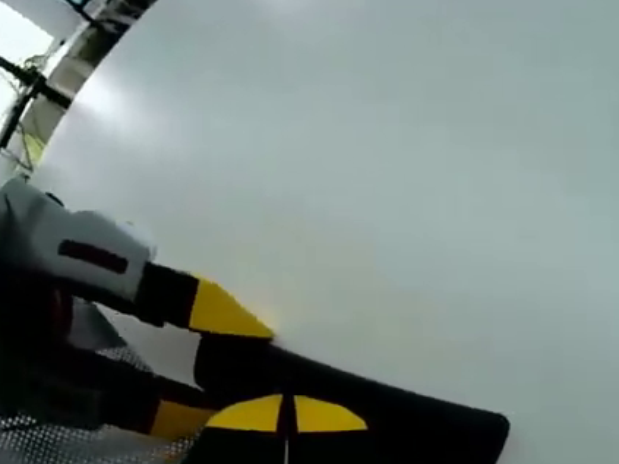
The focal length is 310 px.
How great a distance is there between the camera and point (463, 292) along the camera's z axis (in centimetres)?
12.2

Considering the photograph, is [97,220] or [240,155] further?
[240,155]

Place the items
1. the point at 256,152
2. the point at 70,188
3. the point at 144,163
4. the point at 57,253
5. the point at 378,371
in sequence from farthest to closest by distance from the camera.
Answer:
the point at 70,188 → the point at 144,163 → the point at 256,152 → the point at 378,371 → the point at 57,253

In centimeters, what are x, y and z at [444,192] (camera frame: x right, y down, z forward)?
(6.6, -2.0, 14.0)

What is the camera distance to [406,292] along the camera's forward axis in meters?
0.131

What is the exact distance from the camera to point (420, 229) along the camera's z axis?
0.455ft

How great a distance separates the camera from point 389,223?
0.145m

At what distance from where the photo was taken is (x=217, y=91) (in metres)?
0.238

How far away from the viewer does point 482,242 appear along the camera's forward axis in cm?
12.6

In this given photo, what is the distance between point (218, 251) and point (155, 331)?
0.069m

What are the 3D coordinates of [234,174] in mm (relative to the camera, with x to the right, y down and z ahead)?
(-48, -37, 193)

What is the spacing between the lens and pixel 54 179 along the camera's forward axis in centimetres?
34.7

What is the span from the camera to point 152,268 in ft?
0.332

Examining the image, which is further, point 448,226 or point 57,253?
point 448,226

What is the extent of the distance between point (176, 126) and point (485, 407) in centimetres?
29.1

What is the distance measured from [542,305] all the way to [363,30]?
222mm

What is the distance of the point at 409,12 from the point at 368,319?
235mm

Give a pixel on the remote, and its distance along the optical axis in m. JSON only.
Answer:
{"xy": [429, 432], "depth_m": 0.094}
